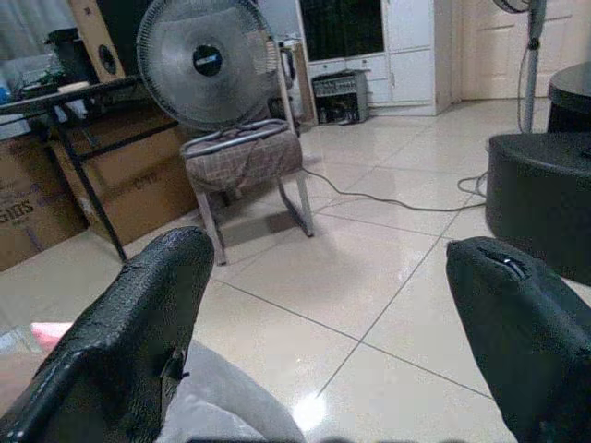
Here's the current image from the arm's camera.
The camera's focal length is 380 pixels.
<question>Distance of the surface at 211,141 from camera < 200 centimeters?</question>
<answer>Yes.</answer>
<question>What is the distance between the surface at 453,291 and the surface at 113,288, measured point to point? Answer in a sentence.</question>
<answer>They're about 8 centimeters apart.</answer>
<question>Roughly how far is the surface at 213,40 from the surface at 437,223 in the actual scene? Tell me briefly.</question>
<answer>Close to 100 centimeters.</answer>
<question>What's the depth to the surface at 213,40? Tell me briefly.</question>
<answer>About 123 centimeters.</answer>
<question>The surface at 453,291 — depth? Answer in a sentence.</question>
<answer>The camera is 10 centimeters from the surface at 453,291.</answer>
